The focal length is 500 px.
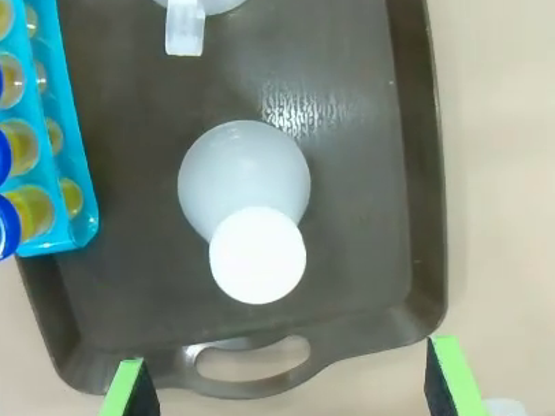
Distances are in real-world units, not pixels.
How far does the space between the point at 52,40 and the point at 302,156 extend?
173mm

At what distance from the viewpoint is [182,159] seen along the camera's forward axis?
0.32m

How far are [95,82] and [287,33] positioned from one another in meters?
0.13

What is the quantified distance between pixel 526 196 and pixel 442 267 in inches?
3.93

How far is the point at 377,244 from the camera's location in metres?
0.35

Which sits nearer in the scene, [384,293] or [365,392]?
[384,293]

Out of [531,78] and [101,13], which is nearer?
[101,13]

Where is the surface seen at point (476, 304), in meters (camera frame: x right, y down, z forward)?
(0.162, 0.077, 0.376)

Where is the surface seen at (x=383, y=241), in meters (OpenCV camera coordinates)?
(0.075, 0.023, 0.347)

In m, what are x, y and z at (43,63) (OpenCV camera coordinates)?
(-0.133, -0.084, 0.254)

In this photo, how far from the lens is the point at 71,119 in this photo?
288 mm

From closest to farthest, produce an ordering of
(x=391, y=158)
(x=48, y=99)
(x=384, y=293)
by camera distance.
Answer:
(x=48, y=99) < (x=391, y=158) < (x=384, y=293)

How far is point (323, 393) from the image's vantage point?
15.06 inches

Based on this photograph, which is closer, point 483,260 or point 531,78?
point 531,78

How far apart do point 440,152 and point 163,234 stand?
0.19 m

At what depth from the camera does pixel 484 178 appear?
348 millimetres

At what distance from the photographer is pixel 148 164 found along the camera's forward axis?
31.5cm

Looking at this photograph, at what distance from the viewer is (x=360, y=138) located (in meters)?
0.33

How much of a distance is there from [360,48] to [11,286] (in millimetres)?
301

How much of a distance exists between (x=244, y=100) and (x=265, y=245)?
0.481ft

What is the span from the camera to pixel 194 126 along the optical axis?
1.023ft

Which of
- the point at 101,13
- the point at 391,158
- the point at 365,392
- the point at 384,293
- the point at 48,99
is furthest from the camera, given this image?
the point at 365,392

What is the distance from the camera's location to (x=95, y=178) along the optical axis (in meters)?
0.31
